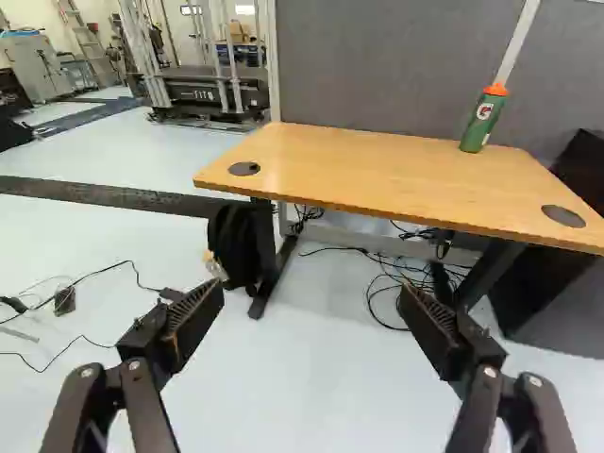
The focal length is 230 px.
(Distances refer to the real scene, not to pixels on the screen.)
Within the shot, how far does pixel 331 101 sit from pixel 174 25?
25.037 feet

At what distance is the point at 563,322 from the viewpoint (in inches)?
31.92

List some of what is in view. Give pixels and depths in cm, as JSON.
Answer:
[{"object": "desk leg", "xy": [272, 274], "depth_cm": 114.3}, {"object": "bottle", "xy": [479, 123], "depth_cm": 74.4}, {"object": "panel", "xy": [377, 70], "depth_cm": 84.8}, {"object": "bag", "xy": [234, 245], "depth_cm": 101.2}]

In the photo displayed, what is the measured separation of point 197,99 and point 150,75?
1.972 feet

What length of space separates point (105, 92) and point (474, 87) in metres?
7.943

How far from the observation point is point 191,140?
2790mm

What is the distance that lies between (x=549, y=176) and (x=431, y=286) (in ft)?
2.195

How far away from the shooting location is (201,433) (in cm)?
73.6

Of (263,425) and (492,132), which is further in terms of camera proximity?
(492,132)

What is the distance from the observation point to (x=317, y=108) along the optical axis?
98.5cm

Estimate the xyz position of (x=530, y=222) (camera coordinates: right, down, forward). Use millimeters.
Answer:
(545, -33, 540)

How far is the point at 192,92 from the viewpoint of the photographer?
2.857 metres

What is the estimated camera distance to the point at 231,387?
33.00 inches

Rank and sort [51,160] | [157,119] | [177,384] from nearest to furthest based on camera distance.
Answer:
[177,384] → [51,160] → [157,119]

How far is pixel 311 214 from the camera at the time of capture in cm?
142.7

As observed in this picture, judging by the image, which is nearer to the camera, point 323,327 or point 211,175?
point 211,175

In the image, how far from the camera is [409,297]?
0.547ft

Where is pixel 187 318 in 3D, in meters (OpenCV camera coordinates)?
(-0.071, 0.048, 0.130)
